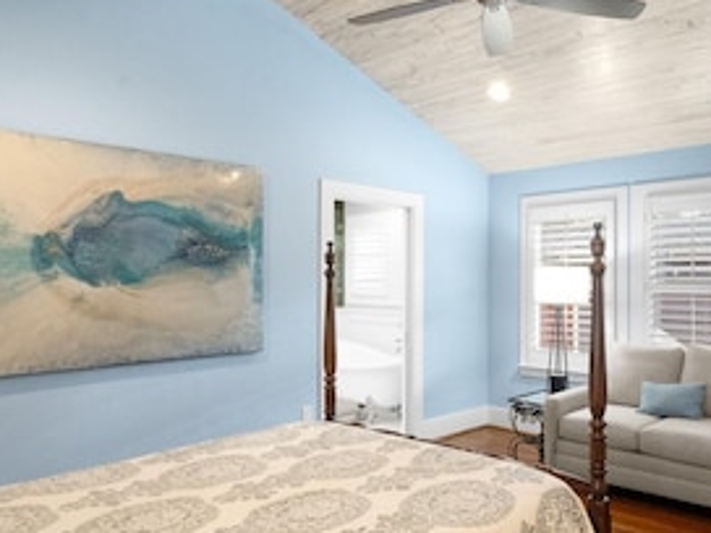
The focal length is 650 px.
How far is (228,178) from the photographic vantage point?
4.36m

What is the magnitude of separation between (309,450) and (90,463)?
6.20 ft

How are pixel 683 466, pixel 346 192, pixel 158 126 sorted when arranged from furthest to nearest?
pixel 346 192 > pixel 158 126 > pixel 683 466

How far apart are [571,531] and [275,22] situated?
12.5 feet

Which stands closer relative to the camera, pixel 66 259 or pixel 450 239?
pixel 66 259

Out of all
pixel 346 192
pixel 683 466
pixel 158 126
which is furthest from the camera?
pixel 346 192

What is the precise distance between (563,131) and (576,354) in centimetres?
187

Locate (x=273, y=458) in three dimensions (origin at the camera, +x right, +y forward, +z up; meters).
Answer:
(-0.26, 2.42, -0.69)

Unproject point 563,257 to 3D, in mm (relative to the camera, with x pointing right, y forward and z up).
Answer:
(1811, 5294, 75)

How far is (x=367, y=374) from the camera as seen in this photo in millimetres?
5638

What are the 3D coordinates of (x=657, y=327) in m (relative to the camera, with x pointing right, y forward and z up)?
(2.33, 4.57, -0.47)

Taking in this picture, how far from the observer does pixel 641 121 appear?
4.30m

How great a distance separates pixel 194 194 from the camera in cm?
424

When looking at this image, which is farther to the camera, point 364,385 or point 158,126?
point 364,385

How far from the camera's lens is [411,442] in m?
2.53

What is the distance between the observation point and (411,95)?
5.05 metres

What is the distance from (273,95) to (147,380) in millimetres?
1971

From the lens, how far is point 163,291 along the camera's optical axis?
4.11m

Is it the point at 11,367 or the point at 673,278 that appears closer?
the point at 11,367

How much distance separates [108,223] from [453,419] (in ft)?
10.4

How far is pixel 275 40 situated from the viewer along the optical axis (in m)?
4.57

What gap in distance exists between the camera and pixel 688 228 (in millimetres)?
4377

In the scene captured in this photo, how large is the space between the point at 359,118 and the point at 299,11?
84 cm
